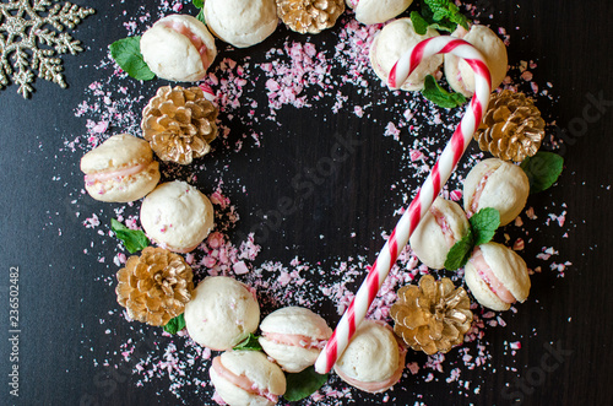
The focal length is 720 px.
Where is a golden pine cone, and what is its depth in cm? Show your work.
Pixel: (432, 315)
Edges: (392, 318), (471, 312)
Apparent size = sqrt((471 - 392)^2 + (318 - 312)^2) = 79 px
True size: about 3.3 cm
Depth = focal length * true size / apparent size = 720 * 3.3 / 79 = 30.1 cm
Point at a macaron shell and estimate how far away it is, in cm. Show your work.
Pixel: (221, 313)
Edges: (189, 334), (250, 293)
Apparent size = sqrt((250 - 189)^2 + (334 - 293)^2) = 73 px
True size: about 3.1 cm
Depth = focal length * true size / apparent size = 720 * 3.1 / 73 = 30.6 cm
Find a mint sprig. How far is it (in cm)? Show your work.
Pixel: (473, 237)
Edges: (448, 269), (497, 210)
Apparent size = sqrt((497 - 448)^2 + (269 - 210)^2) = 77 px
True size: about 3.2 cm
Depth = focal length * true size / apparent size = 720 * 3.2 / 77 = 29.9 cm
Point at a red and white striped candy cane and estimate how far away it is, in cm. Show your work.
Pixel: (423, 191)
Edges: (323, 373), (470, 44)
Apparent size = sqrt((470 - 323)^2 + (373 - 44)^2) = 360 px
True size: about 14.5 cm
Depth = focal length * true size / apparent size = 720 * 14.5 / 360 = 29.0 cm
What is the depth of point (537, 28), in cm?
32.1
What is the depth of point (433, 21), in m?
0.31
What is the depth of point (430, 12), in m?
0.31
